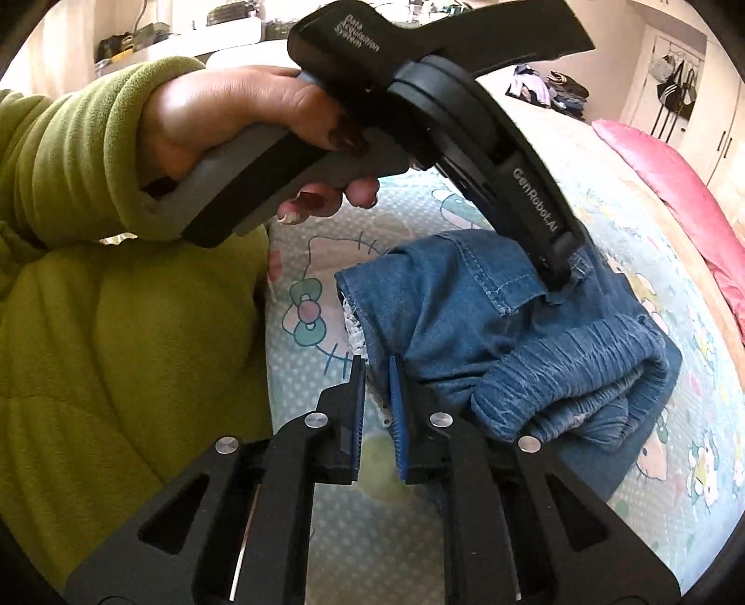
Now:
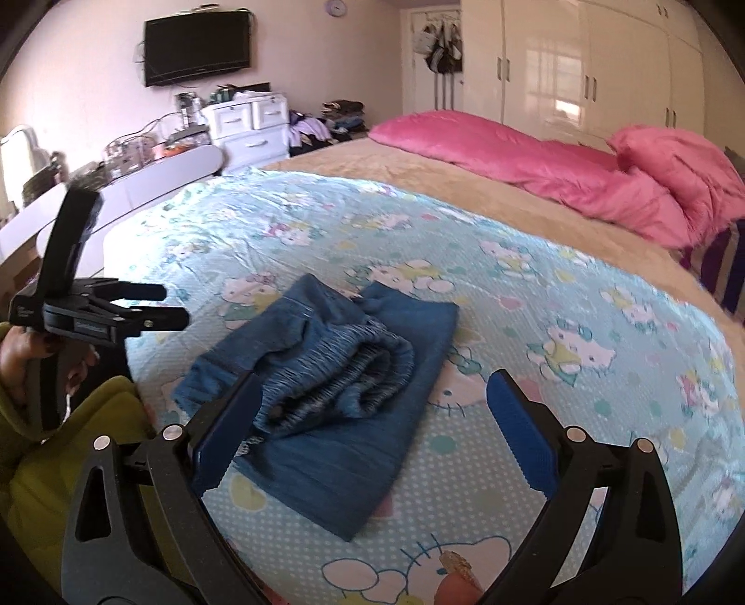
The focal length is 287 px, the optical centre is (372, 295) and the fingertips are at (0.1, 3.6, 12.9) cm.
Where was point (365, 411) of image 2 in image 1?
[616, 445]
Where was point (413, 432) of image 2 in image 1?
[616, 484]
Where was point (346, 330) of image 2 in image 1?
[638, 327]
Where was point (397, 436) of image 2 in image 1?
[611, 484]
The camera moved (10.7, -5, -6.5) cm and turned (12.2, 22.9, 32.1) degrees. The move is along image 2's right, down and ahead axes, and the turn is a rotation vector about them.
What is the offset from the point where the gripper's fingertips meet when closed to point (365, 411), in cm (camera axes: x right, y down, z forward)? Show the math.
Same point in image 1: (616, 445)
Lens distortion: too large to triangulate
Depth by eye ~ 18.6 cm
Right of the camera ~ -0.5 cm
Down from the camera ~ 8.0 cm
Offset = (right, down, depth) - fingertips = (-0.5, 8.0, 18.6) - (0.1, 3.6, 12.9) = (-0.6, 4.4, 5.7) cm
Is that point where the fingertips would close? no
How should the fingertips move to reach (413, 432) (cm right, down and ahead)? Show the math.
Same point in image 1: (616, 484)
Lens distortion: too large to triangulate
Depth by eye ~ 19.5 cm
Right of the camera ~ 3.0 cm
Down from the camera ~ 10.1 cm
Offset = (right, down, depth) - fingertips = (3.0, 10.1, 19.5) - (0.1, 3.6, 12.9) = (2.9, 6.5, 6.6) cm
Is that point where the fingertips would close? no
